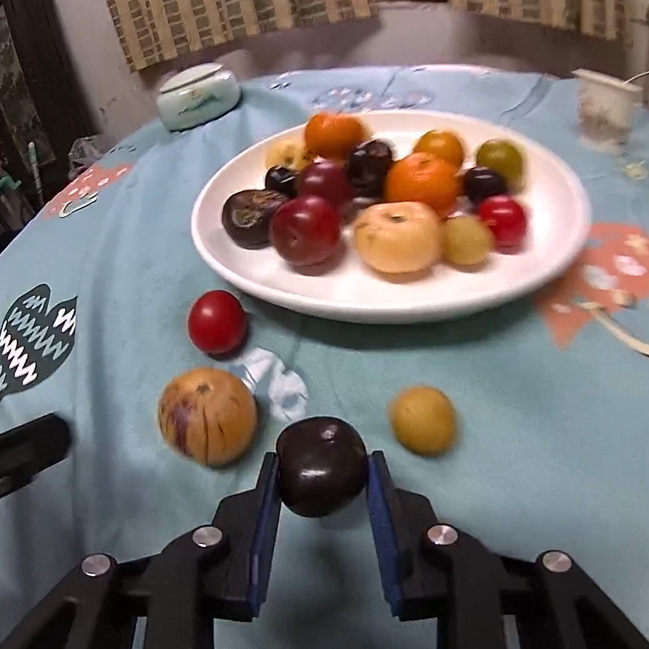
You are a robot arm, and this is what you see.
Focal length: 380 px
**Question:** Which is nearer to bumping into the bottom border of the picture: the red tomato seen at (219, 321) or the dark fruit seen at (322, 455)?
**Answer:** the dark fruit

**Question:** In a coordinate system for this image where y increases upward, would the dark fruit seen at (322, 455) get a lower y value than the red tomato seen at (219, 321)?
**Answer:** yes

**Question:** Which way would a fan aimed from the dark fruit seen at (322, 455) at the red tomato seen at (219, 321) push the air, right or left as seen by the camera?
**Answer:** left

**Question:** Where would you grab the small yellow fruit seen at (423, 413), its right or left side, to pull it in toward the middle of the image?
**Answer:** left

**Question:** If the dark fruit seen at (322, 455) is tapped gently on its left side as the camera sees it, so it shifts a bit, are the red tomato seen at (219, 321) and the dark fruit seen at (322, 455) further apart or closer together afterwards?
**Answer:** further apart

